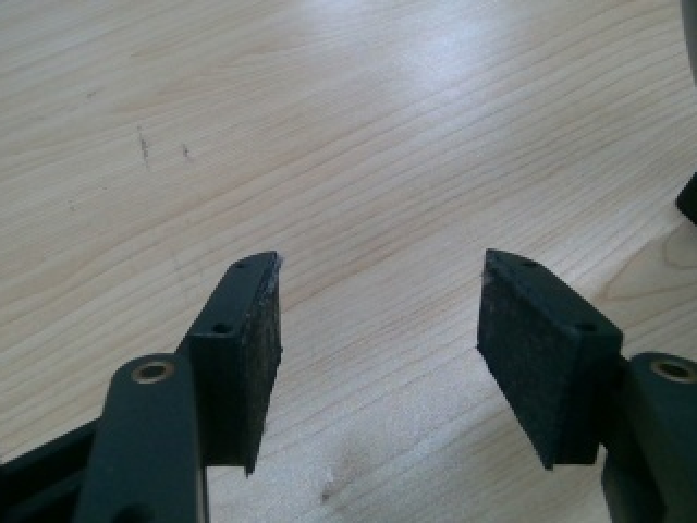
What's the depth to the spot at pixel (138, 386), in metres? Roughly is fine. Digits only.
0.07
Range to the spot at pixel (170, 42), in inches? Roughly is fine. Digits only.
12
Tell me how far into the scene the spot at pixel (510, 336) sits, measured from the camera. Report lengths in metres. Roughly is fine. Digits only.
0.09
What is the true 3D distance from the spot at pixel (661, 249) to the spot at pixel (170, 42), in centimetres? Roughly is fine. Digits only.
30
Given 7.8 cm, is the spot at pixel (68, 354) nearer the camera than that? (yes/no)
No
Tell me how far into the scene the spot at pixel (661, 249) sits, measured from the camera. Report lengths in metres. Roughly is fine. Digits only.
0.18
